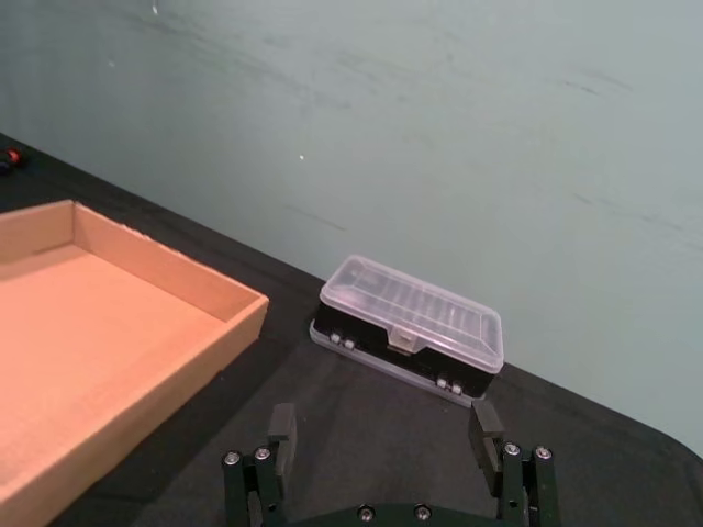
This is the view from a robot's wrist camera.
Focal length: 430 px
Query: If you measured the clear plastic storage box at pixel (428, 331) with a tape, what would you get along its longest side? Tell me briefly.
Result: Probably 0.154 m.
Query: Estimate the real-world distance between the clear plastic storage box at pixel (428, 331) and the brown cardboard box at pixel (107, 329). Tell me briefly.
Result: About 0.240 m, straight-line.
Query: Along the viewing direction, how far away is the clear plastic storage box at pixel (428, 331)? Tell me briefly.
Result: About 0.348 m.
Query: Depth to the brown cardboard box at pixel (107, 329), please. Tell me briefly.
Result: Roughly 0.306 m.
